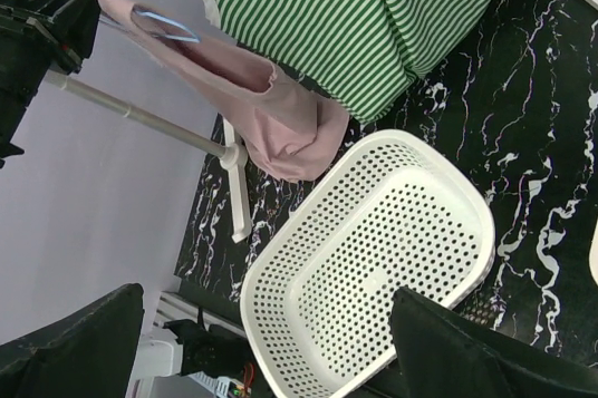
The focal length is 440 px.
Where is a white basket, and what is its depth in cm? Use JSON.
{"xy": [393, 220], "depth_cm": 60.4}
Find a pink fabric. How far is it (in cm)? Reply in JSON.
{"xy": [291, 127], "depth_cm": 68.8}
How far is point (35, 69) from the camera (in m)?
0.46
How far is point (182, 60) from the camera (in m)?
0.51
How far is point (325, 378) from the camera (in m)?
0.62
